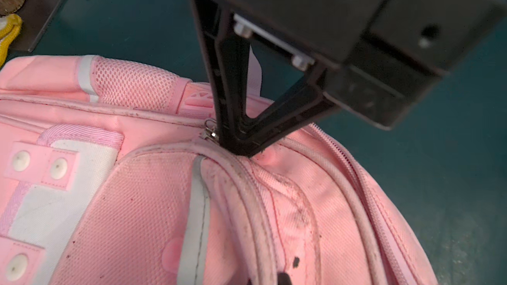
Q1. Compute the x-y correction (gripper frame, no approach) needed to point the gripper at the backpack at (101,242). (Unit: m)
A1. Left: 0.090 metres, then down: 0.031 metres

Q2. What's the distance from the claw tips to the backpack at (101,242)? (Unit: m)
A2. Approximately 0.102 metres

